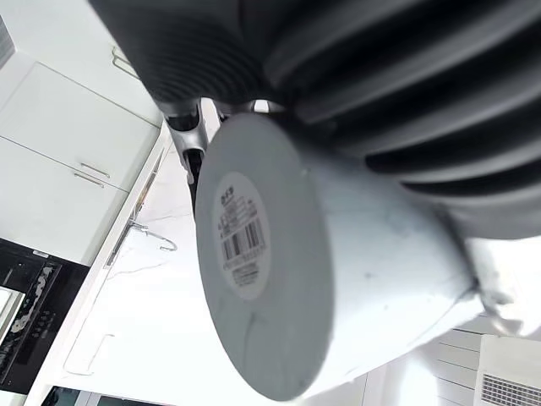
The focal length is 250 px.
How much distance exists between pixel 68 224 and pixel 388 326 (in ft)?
4.87

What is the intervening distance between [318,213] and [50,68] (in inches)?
67.03

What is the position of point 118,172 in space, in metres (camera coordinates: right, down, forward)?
(-0.798, -0.181, 1.301)

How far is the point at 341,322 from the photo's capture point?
60 mm

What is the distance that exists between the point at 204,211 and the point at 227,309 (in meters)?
0.04

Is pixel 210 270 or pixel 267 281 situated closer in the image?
pixel 267 281

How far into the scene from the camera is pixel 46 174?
3.790ft

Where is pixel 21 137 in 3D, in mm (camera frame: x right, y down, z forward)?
(-1123, -309, 1122)

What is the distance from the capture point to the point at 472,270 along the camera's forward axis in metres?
0.07

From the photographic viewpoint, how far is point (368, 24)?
0.158ft

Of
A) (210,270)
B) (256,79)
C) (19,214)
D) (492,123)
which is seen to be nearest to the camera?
(492,123)

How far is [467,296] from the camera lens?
76 mm

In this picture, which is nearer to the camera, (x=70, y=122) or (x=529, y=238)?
(x=529, y=238)

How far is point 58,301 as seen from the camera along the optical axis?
1.13m

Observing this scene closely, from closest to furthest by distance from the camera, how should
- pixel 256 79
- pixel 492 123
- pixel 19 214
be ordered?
pixel 492 123, pixel 256 79, pixel 19 214

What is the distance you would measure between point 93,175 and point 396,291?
1.50 m

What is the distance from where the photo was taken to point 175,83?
0.08 meters

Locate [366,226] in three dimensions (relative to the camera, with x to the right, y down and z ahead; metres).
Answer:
(0.022, 0.004, 0.063)

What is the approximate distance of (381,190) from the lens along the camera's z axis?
0.207ft

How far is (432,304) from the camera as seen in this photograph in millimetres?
71

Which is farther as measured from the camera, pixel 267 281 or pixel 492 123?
pixel 267 281

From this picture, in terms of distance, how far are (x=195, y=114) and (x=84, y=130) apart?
1.49 metres
